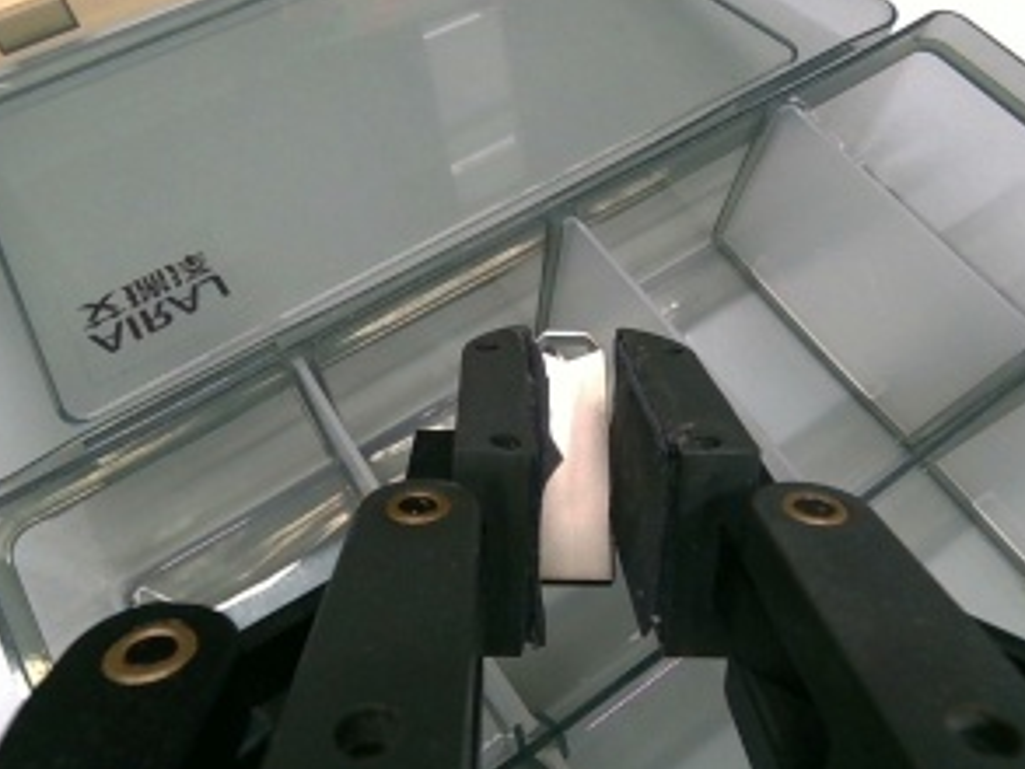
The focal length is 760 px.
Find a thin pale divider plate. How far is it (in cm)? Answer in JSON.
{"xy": [578, 491], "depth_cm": 9.8}
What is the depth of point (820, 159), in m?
0.134
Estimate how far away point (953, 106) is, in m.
0.156
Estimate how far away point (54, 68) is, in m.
0.187
